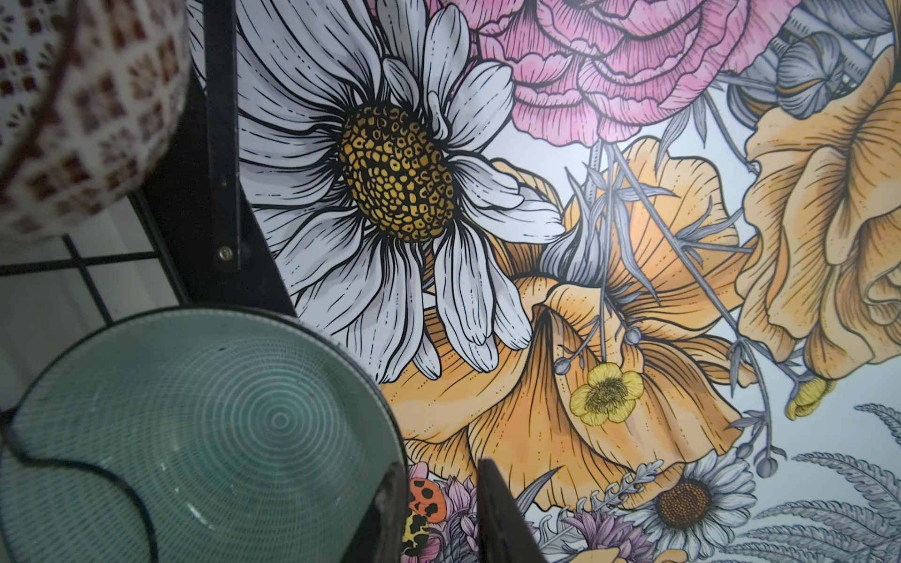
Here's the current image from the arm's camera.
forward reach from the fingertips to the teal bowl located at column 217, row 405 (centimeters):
2.7
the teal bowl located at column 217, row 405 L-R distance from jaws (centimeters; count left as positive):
8.2
